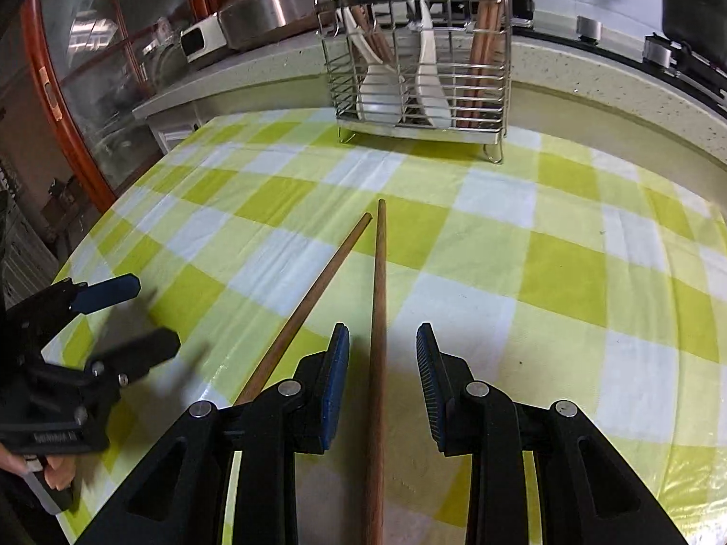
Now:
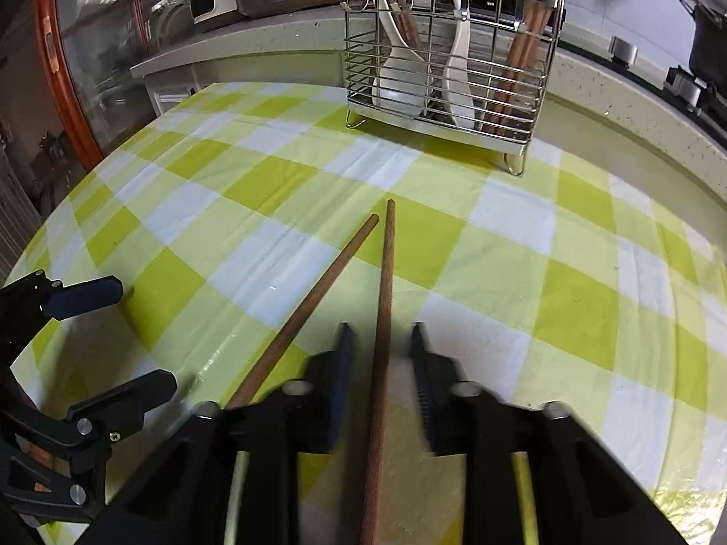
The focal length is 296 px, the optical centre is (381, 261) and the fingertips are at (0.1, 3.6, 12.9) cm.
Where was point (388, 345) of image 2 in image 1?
[384, 323]
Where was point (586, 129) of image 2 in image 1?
[563, 110]
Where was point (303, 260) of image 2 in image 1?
[308, 258]
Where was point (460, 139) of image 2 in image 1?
[440, 138]
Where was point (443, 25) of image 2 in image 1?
[411, 36]
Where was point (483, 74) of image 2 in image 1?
[451, 75]
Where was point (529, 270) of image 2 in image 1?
[511, 244]
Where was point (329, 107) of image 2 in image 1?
[322, 126]
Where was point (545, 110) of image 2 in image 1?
[517, 98]
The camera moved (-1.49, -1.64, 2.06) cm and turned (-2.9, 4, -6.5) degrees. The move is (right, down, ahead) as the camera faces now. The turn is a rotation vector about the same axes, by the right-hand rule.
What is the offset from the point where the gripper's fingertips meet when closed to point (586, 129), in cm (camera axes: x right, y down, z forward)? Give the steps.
In image 1: (563, 110)
Lens distortion: too large to triangulate
Estimated depth: about 20.5 cm
Right of the camera: about 19.0 cm
Down from the camera: about -12.2 cm
From the fingertips = (right, down, depth) - fingertips = (19.0, -12.2, 20.5) - (0.1, 3.6, 12.9) = (18.9, -15.8, 7.6) cm
Between the fingers? no
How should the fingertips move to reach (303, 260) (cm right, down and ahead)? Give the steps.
In image 1: (308, 258)
Lens distortion: small
Corrected for the turn = (308, 258) rotated by (2.9, -4, 6.5) degrees = (287, 233)
Disparity in y = 233 - 260 = -27 px
Pixels from centre = 233 - 261 = -28 px
Depth = (focal length * move down - pixels from centre * move ahead) / disparity = (296 * (-1.64) - (-28) * 2.06) / (-27) = (-485.44 - (-57.68)) / (-27) = -427.76 / (-27) = 15.8 cm
Right of the camera = (x - centre x) * depth / focal length = (303 - 381) * 15.8 / 296 = -4.2 cm
Down from the camera = (y - centre y) * depth / focal length = (260 - 261) * 15.8 / 296 = -0.1 cm
From the fingertips = (right, down, depth) - fingertips = (-4.2, -0.1, 15.8) - (0.1, 3.6, 12.9) = (-4.3, -3.7, 2.9) cm
Between the fingers? no
